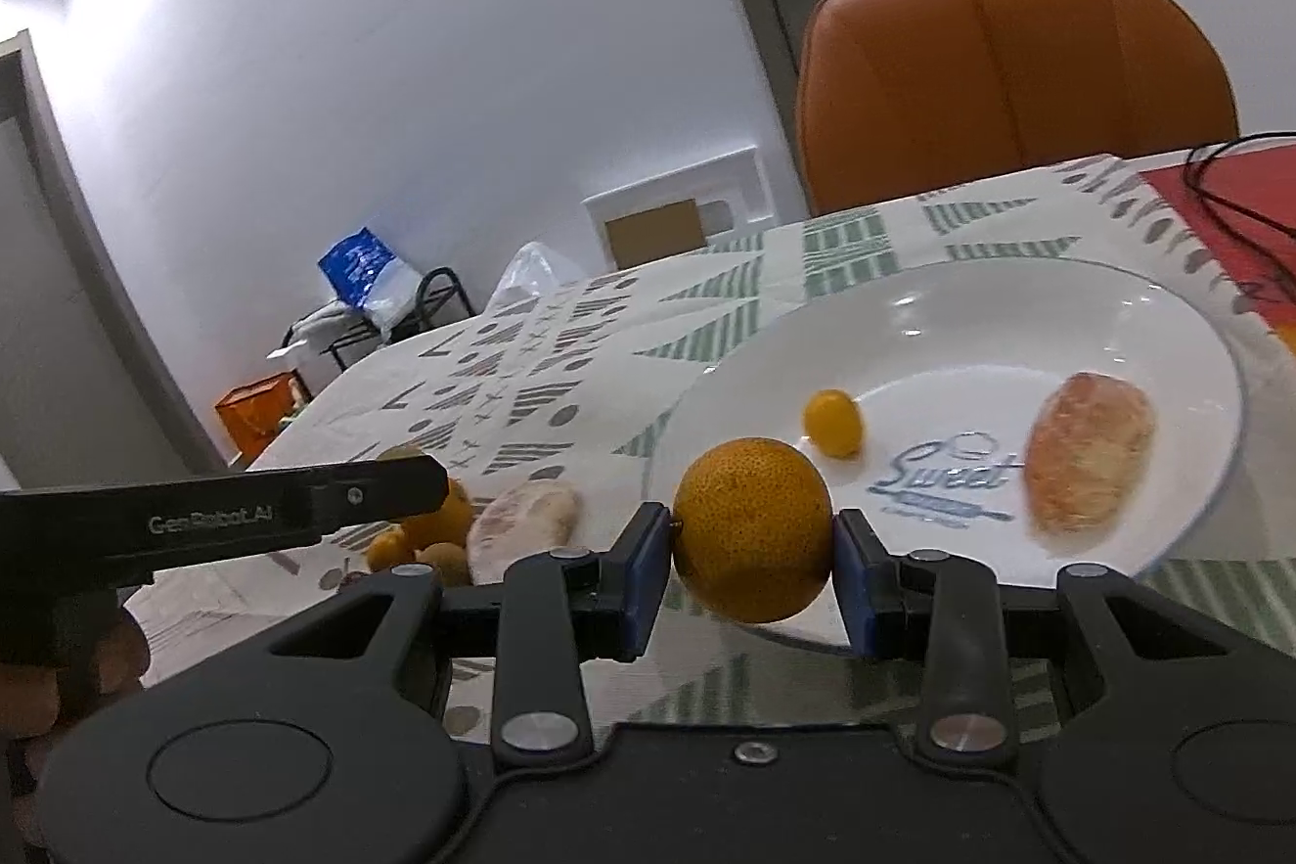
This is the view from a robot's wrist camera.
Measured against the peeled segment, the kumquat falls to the left in the image.
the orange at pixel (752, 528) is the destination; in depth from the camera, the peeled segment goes closer
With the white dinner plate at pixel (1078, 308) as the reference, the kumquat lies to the left in the picture.
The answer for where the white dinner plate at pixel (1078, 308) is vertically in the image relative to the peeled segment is up.
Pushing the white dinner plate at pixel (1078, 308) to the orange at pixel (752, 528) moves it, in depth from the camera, closer
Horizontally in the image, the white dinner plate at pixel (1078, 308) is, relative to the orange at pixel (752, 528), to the right.
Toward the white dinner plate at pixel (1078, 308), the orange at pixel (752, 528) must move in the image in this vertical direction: up.
